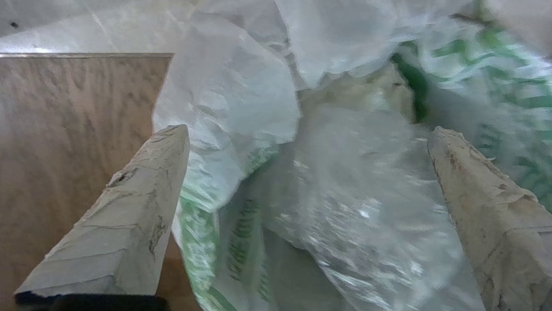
[request] How far away from the viewer does the spot at pixel (222, 298) sit? Roughly is fine. Write numbers in words.
[reply] seventeen centimetres
[request] Distance of the spot at pixel (37, 233) from the lens? Roughly is fine. Write numbers in words.
[reply] fifty-four centimetres
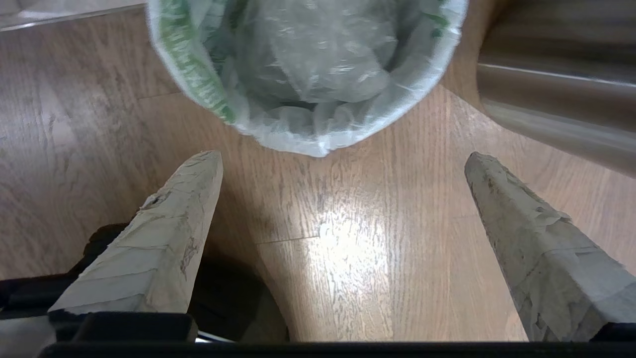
[request] How far away from the viewer does the spot at pixel (503, 143) sit? Roughly is fine. Write numbers in words.
[reply] fifty-seven centimetres
[request] Distance of the spot at pixel (307, 204) from the lens? Roughly is fine. Write numbers in words.
[reply] sixty-one centimetres
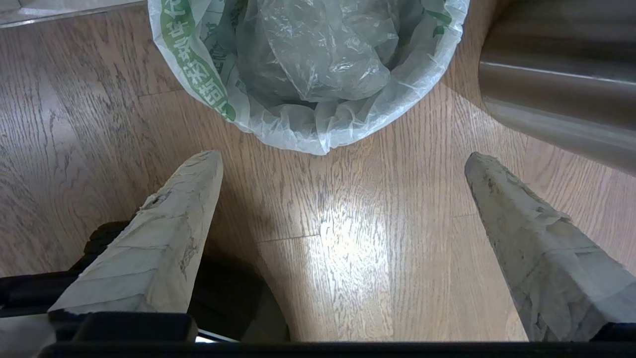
[request] How far away from the viewer does the spot at pixel (157, 32) sit? Roughly is fine. Write numbers in words.
[reply] twenty-one centimetres
[request] Distance of the spot at pixel (318, 62) from the lens? Roughly is fine. Write numbers in words.
[reply] twenty-three centimetres
